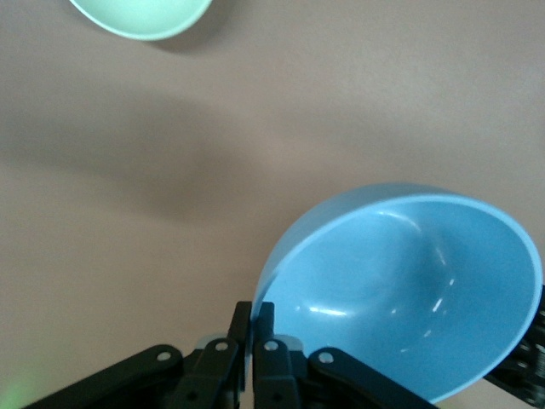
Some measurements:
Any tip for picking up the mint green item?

Pinch the rim, keep it level

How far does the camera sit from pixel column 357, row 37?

34.6 cm.

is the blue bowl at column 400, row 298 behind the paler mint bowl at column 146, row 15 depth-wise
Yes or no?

No.

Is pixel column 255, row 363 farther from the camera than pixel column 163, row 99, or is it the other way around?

Pixel column 163, row 99.

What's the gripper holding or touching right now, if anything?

a blue bowl

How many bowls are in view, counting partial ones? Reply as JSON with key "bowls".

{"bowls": 2}

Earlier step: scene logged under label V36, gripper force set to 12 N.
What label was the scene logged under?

The scene was logged under label V36.

